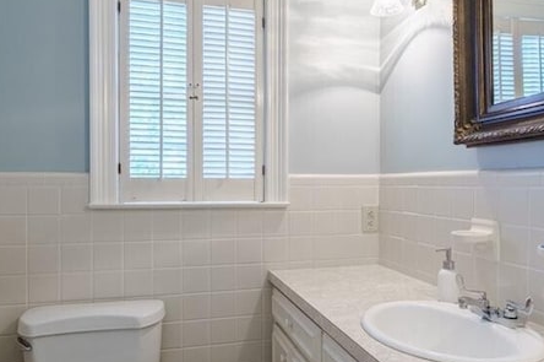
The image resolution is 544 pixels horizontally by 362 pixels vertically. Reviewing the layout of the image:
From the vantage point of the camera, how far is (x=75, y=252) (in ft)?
6.43

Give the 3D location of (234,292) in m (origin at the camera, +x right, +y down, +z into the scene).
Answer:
(-0.16, 0.48, 2.09)

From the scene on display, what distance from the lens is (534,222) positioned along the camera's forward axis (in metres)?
1.26

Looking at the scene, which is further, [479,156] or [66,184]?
[66,184]

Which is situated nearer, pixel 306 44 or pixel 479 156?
pixel 479 156

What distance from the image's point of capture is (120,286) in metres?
2.00

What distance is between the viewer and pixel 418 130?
1.88 metres

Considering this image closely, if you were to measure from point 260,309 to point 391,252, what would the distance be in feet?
2.07

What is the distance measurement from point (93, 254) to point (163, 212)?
306mm

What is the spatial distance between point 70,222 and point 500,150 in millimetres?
1599

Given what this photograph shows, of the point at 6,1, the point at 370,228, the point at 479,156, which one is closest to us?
the point at 479,156

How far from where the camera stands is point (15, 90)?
1.90m

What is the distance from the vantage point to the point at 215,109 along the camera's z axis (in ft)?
6.80

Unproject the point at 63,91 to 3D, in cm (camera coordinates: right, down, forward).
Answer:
(-81, -35, 194)

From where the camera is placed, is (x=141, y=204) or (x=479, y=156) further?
(x=141, y=204)

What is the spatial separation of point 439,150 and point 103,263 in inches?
54.6

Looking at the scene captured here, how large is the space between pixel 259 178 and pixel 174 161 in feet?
1.20

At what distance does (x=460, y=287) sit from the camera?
4.69 ft

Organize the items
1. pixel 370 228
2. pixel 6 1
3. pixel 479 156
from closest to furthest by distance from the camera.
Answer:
pixel 479 156 → pixel 6 1 → pixel 370 228

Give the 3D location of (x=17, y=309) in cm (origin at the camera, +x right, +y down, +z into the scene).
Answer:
(-95, 48, 191)

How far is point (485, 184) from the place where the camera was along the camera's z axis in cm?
147

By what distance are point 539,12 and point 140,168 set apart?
1552 mm

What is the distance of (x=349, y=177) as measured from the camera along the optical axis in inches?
86.9
